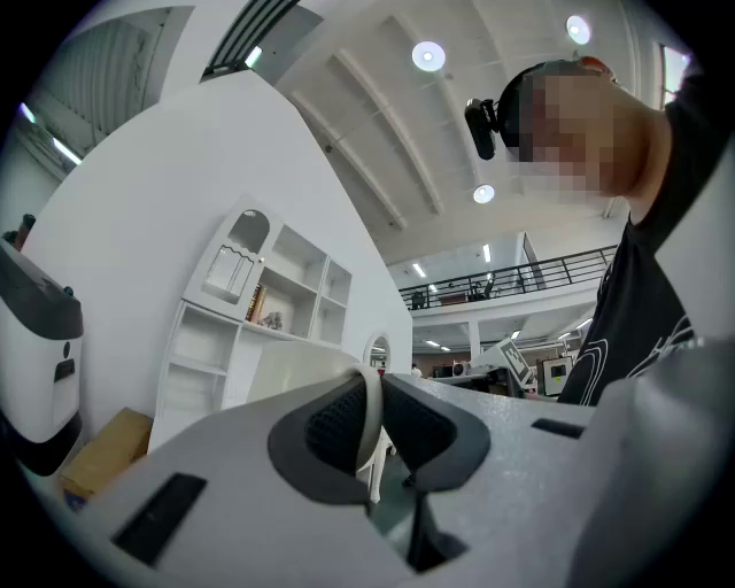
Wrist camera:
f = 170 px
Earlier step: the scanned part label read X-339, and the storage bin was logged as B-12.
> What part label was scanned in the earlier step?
X-339
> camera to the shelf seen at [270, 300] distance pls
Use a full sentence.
The estimated depth of the shelf seen at [270, 300] from the camera is 1.06 meters.
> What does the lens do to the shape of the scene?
It bends it, like a fisheye
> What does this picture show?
A fisheye view past a gripper holding a pale object, with a white shelving unit against a white wall and a person in a black shirt with a blurred-out face on the right.
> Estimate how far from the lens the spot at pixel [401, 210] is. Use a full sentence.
Relative to the camera, the spot at pixel [401, 210] sits at a depth of 5.38 meters.
